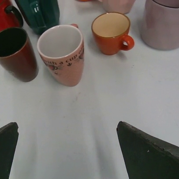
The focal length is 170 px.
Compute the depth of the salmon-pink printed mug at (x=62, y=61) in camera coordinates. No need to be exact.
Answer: Somewhere near 25 cm.
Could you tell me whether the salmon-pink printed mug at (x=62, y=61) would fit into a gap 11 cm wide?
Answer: yes
